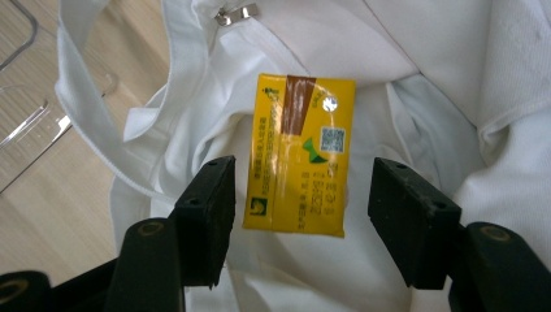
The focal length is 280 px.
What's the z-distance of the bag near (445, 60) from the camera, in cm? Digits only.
17.2

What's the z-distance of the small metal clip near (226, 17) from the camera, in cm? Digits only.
21.2

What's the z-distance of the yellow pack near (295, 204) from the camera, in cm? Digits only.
10.9

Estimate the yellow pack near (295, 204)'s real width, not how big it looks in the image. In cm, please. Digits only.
3.7

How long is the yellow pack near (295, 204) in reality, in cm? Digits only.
6.1

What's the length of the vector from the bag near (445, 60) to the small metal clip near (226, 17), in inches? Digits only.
6.0

